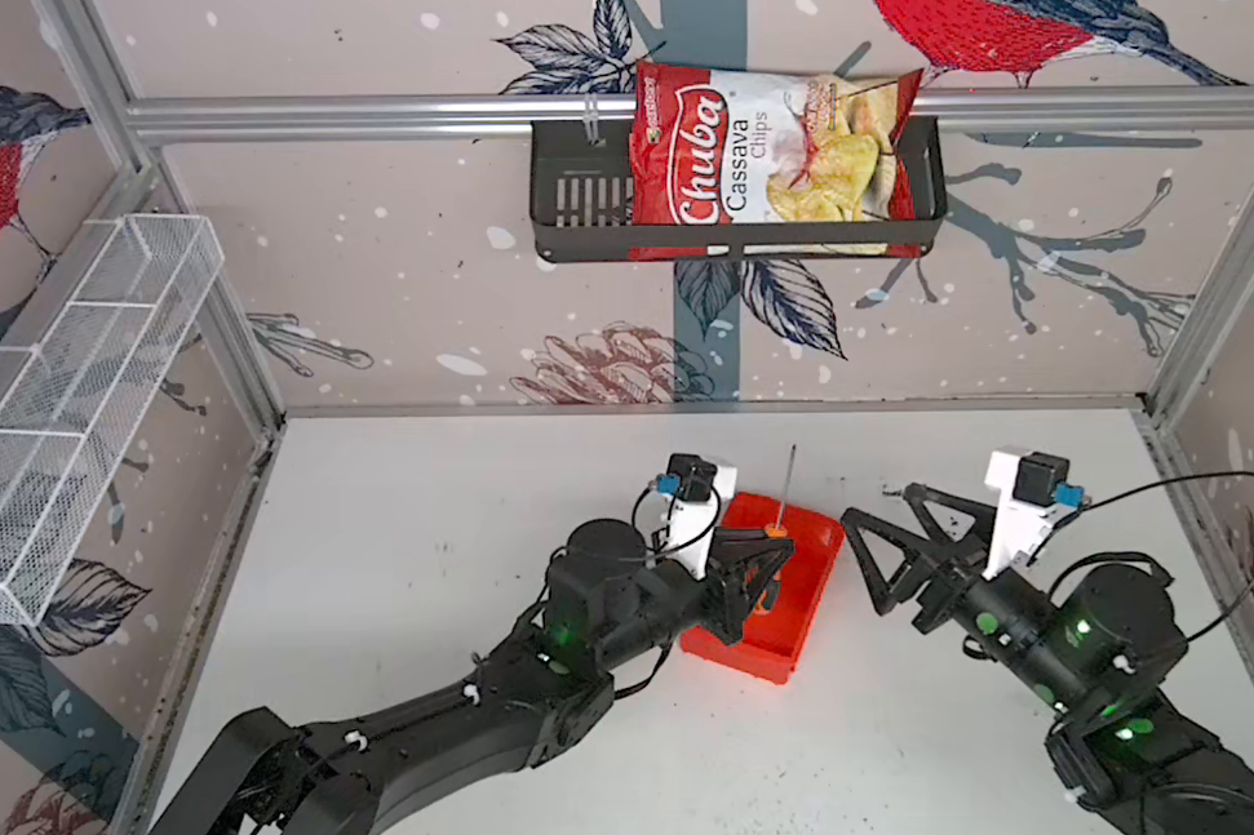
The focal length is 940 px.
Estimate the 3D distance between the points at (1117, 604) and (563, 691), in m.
0.364
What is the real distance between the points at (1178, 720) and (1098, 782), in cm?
7.1
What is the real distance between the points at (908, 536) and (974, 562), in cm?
4.8
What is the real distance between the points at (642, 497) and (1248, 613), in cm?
79.9
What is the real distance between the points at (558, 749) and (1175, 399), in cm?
98.4
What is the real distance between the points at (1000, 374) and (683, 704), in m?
0.637
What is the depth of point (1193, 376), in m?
1.208
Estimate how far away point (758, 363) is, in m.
1.239
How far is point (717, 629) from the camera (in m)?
0.744
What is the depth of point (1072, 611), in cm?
59.4
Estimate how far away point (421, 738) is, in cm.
53.4
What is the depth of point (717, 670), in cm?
98.3
